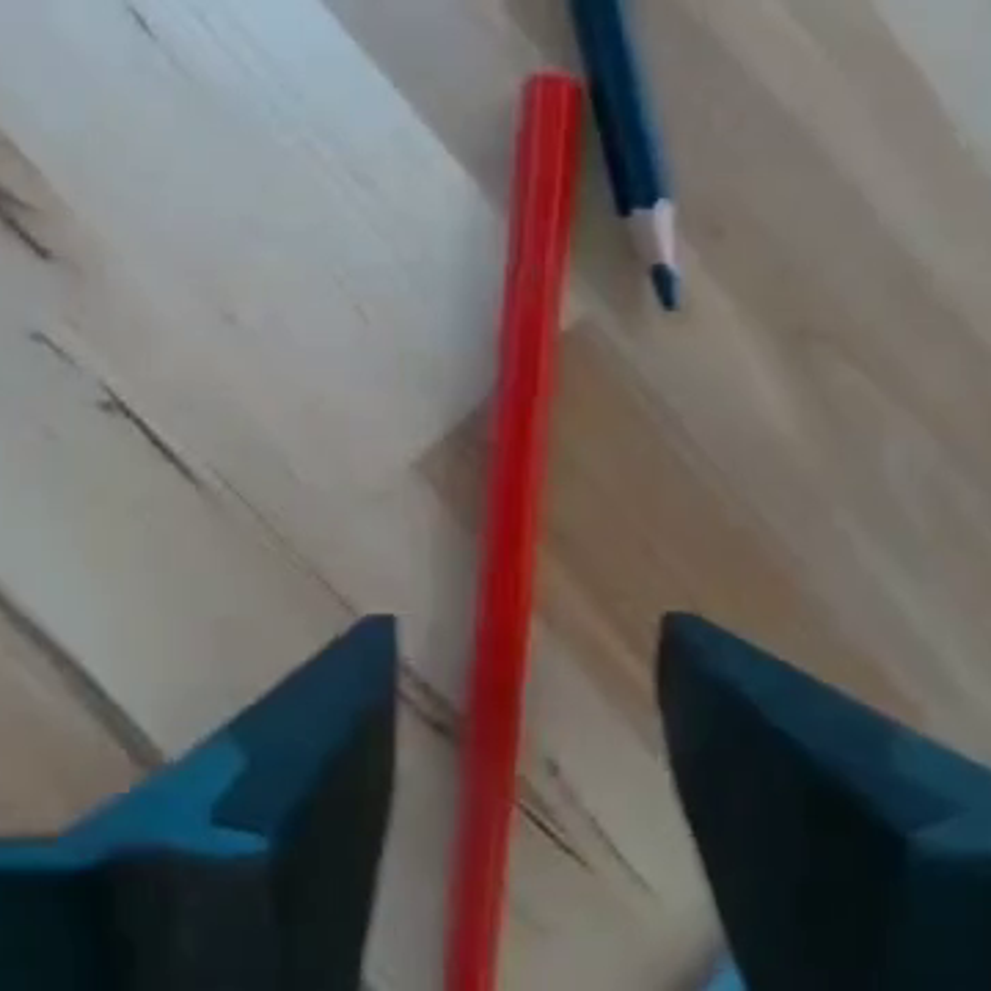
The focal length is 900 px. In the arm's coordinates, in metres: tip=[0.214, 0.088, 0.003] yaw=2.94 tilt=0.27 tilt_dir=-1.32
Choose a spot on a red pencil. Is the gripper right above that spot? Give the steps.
Red pencil: pixel (507, 524)
Spot straight below the gripper: (544, 626)
Error right in the image ≈ -0.005 m
Error up in the image ≈ 0.014 m
Image right, in the arm's axes = (cos(yaw), sin(yaw)) = (cos(2.94), sin(2.94)) = (-0.980, 0.200)
Image up, in the arm's axes = (-sin(yaw), cos(yaw)) = (-0.200, -0.980)
Move = error right * image right + error up * image up = -0.005 * (-0.980, 0.200) + 0.014 * (-0.200, -0.980) = (0.002, -0.015) m
Goal = tip + move = (0.214, 0.088) + (0.002, -0.015) = (0.216, 0.073) m
Length of the move = sqrt(0.002^2 + (-0.015)^2) = 0.015 m
Lined up (within 0.02 m)? 0.015 < 0.02, so yes
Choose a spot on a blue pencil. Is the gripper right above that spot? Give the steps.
Blue pencil: pixel (623, 125)
Spot straight below the gripper: (544, 626)
Error right in the image ≈ 0.009 m
Error up in the image ≈ 0.065 m
Image right, in the arm's axes = (cos(yaw), sin(yaw)) = (cos(2.94), sin(2.94)) = (-0.980, 0.200)
Image up, in the arm's axes = (-sin(yaw), cos(yaw)) = (-0.200, -0.980)
Move = error right * image right + error up * image up = 0.009 * (-0.980, 0.200) + 0.065 * (-0.200, -0.980) = (-0.022, -0.062) m
Goal = tip + move = (0.214, 0.088) + (-0.022, -0.062) = (0.192, 0.026) m
Length of the move = sqrt((-0.022)^2 + (-0.062)^2) = 0.066 m
Lined up (within 0.02 m)? 0.066 >= 0.02, so no
